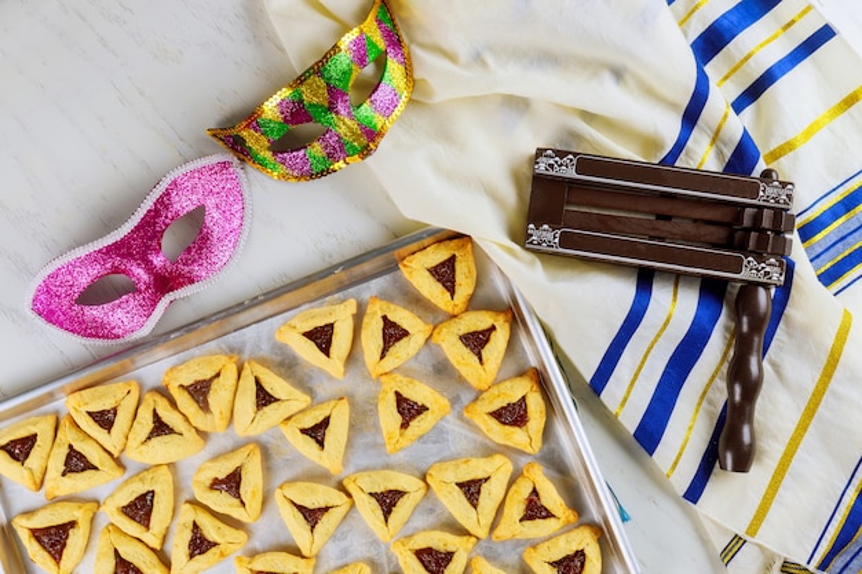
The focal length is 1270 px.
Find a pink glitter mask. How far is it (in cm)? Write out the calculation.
Location: (149, 256)
Edge pixels: (53, 325), (243, 182)
Apparent size = √((243 − 53)² + (325 − 182)²) = 238 px
Physical size ≈ 16.1 cm
Depth = focal length × physical size ÷ apparent size = 1270 × 16.1 ÷ 238 = 85.9 cm
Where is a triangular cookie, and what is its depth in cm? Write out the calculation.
Location: (386, 498)
Edge pixels: (342, 482), (415, 508)
Apparent size = √((415 − 342)² + (508 − 482)²) = 77 px
Physical size ≈ 5.4 cm
Depth = focal length × physical size ÷ apparent size = 1270 × 5.4 ÷ 77 = 89.1 cm
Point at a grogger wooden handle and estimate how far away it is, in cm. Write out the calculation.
Location: (744, 377)
Edge pixels: (733, 471), (755, 285)
Apparent size = √((755 − 733)² + (471 − 285)²) = 187 px
Physical size ≈ 12.5 cm
Depth = focal length × physical size ÷ apparent size = 1270 × 12.5 ÷ 187 = 84.9 cm
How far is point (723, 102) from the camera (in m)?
0.86
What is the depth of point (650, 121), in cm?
86.2
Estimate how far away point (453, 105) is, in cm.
86.3
